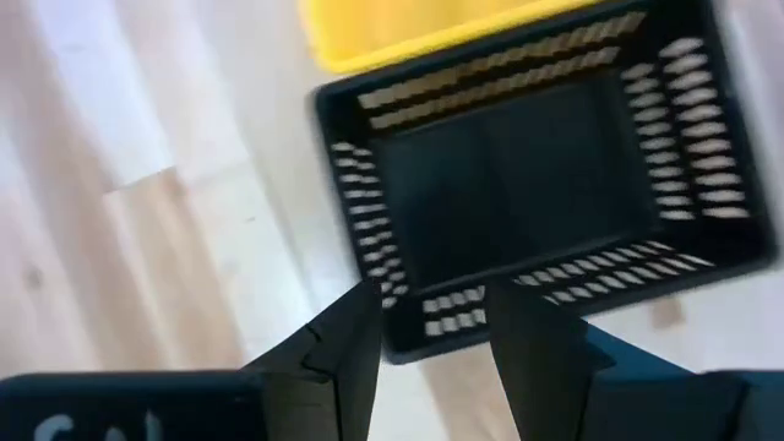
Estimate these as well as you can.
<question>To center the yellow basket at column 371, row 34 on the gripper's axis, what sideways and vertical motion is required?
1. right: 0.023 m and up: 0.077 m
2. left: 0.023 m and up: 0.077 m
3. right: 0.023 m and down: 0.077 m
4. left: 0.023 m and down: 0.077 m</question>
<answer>2</answer>
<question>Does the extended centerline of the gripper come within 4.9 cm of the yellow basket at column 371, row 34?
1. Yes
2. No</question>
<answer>2</answer>
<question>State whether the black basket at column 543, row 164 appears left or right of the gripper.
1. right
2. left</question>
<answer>1</answer>
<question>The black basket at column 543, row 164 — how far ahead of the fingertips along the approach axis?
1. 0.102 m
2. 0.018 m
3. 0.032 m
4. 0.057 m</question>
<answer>1</answer>
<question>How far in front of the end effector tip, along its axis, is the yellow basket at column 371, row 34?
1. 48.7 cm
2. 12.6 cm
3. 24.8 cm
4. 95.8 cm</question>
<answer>2</answer>
